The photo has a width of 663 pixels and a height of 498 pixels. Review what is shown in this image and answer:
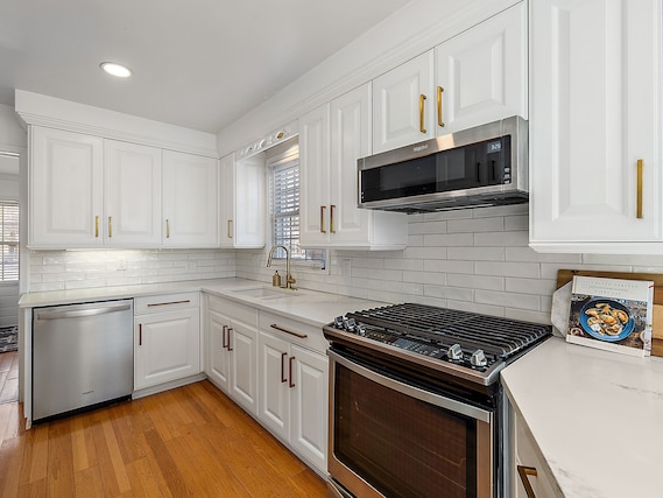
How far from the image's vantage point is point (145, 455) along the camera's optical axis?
211 cm

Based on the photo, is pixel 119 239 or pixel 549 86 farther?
pixel 119 239

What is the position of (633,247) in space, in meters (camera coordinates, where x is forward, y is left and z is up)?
(1.04, -0.93, 0.00)

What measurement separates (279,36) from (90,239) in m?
2.29

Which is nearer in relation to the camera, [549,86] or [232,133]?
[549,86]

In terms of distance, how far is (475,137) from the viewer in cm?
131

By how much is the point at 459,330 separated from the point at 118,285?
3221mm

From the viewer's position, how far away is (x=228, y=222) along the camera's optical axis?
3.45 metres

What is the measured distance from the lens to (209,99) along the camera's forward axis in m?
2.71

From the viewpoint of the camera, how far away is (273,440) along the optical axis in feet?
7.43

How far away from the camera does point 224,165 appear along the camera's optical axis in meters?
3.54

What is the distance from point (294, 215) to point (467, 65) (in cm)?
210

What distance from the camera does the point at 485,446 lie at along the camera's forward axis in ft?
3.38

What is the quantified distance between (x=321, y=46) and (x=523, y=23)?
1.13m

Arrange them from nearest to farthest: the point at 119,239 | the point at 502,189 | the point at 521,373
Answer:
the point at 521,373, the point at 502,189, the point at 119,239

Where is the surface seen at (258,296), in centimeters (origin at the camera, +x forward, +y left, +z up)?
(292, 64, -42)

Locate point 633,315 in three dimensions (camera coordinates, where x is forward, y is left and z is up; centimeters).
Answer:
(123, -110, -24)

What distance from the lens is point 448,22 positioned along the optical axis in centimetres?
149

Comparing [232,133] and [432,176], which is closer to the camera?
[432,176]

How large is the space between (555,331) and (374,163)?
1.11 metres

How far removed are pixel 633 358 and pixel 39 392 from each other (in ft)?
11.4

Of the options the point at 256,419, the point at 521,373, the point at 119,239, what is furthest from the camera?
the point at 119,239

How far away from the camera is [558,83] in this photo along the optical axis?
1.18 m
